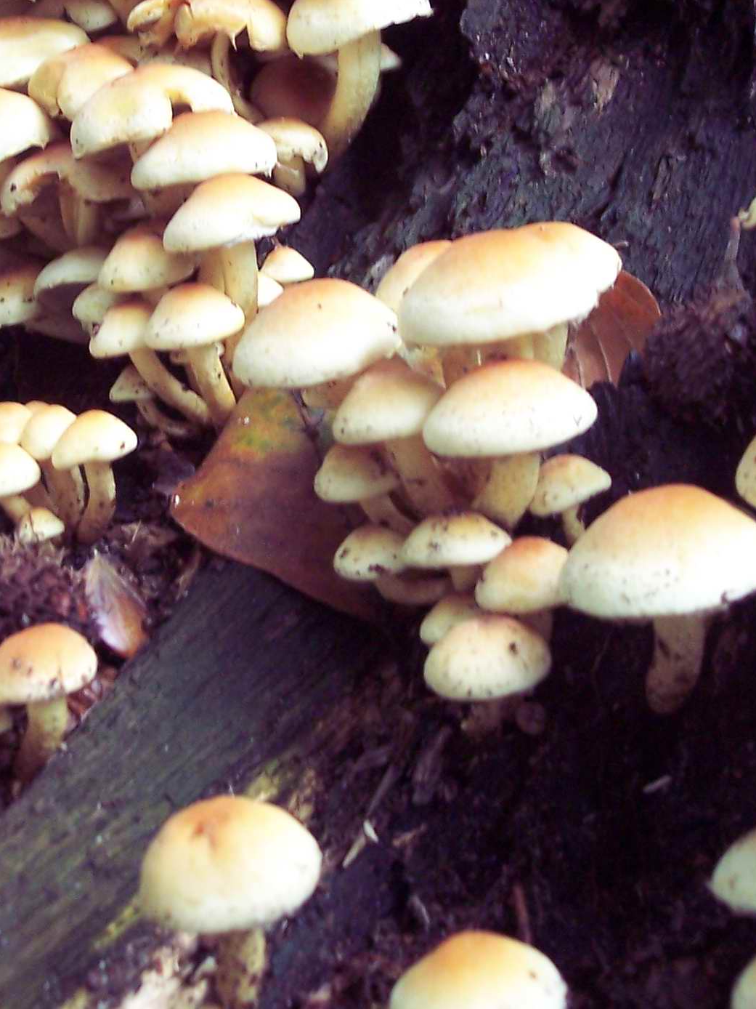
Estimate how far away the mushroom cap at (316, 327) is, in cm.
51.0
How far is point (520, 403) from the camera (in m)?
0.472
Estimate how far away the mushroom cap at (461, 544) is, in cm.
46.0
